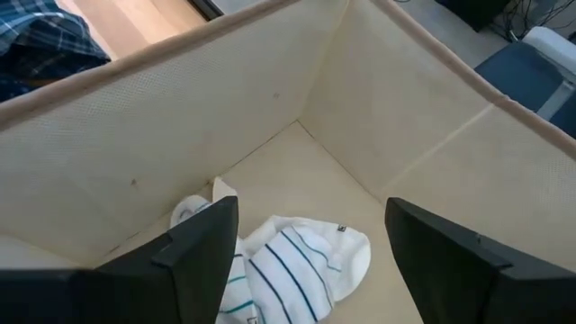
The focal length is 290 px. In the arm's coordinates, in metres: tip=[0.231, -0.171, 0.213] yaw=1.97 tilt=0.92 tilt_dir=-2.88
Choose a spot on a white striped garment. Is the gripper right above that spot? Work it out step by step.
White striped garment: pixel (292, 261)
Going straight down, the gripper lands at: (265, 283)
Offset right in the image ≈ 0.024 m
Offset up in the image ≈ 0.019 m
Image right, in the arm's axes = (cos(yaw), sin(yaw)) = (cos(1.97), sin(1.97)) = (-0.389, 0.921)
Image up, in the arm's axes = (-sin(yaw), cos(yaw)) = (-0.921, -0.389)
Move = offset right × image right + offset up × image up = 0.024 × (-0.389, 0.921) + 0.019 × (-0.921, -0.389) = (-0.027, 0.015) m
Goal = tip + move = (0.231, -0.171) + (-0.027, 0.015) = (0.204, -0.156) m
Distance to move = √((-0.027)² + 0.015²) = 0.031 m
Lined up (within 0.02 m)? 0.031 ≥ 0.02, so no
